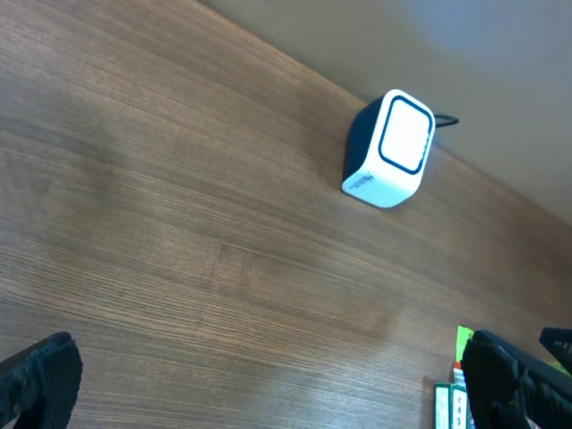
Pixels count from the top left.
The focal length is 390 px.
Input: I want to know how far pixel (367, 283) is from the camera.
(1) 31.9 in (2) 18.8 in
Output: 2
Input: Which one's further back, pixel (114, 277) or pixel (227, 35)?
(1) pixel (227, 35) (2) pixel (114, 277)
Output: 1
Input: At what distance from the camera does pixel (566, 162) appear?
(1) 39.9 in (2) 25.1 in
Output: 2
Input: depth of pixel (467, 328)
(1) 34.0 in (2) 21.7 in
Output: 2
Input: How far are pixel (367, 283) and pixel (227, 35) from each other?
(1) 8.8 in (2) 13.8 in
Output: 2
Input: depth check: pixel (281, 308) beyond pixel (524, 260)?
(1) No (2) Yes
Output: 1
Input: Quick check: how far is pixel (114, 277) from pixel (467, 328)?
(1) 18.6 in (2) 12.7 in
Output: 1
